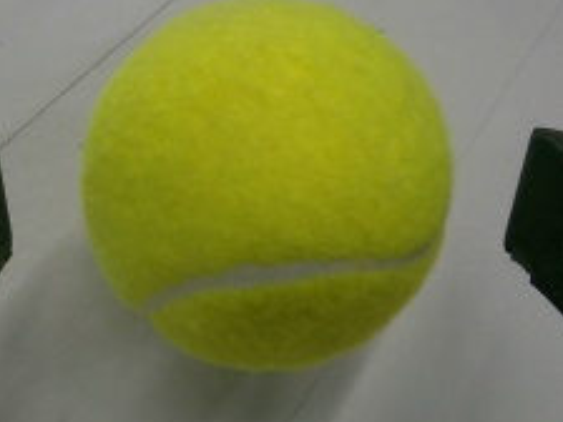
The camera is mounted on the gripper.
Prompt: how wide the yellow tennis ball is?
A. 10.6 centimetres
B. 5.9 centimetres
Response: B

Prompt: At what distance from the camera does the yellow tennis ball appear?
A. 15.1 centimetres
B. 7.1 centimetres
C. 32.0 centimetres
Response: B

